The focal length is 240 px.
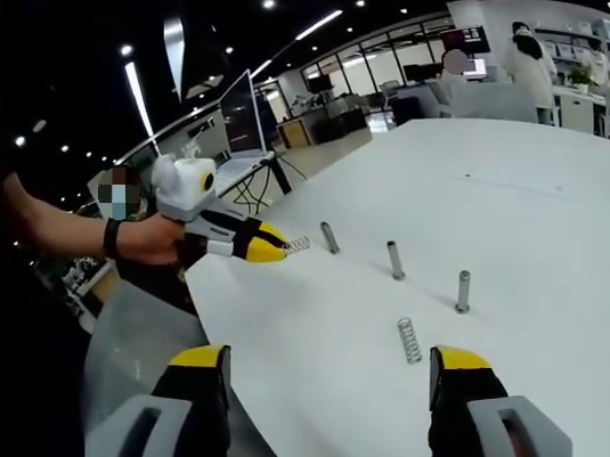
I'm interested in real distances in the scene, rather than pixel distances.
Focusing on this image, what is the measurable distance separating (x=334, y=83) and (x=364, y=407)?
632.3 cm

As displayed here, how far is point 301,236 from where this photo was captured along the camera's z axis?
50.2 cm

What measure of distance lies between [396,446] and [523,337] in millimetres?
167

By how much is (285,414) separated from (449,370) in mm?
219

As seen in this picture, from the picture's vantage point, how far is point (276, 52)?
4.230m

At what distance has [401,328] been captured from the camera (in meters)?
0.237

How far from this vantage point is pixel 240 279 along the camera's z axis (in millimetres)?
461

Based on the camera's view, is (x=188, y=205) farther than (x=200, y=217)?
No

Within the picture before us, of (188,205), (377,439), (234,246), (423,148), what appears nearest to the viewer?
(377,439)

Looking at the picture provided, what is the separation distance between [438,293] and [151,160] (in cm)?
616.9

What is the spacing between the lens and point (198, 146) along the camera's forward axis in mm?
5277

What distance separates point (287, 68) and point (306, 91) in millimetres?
797

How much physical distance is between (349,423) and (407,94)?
4989 mm

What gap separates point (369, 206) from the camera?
49.2cm

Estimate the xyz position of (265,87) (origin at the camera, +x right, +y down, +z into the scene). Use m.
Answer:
(-1.061, -3.546, 5.254)

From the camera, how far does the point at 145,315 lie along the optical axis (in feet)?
1.075

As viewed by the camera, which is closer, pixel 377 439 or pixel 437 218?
pixel 377 439

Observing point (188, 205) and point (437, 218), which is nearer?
point (188, 205)

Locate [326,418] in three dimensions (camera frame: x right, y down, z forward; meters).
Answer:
(0.017, 0.187, 0.183)

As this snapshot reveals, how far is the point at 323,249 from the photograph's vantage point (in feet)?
1.418

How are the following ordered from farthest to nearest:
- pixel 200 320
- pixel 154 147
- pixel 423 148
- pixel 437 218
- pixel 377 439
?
1. pixel 154 147
2. pixel 423 148
3. pixel 200 320
4. pixel 437 218
5. pixel 377 439

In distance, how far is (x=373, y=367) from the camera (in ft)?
0.700

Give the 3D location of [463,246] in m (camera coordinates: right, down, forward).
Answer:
(0.227, 0.023, 0.292)
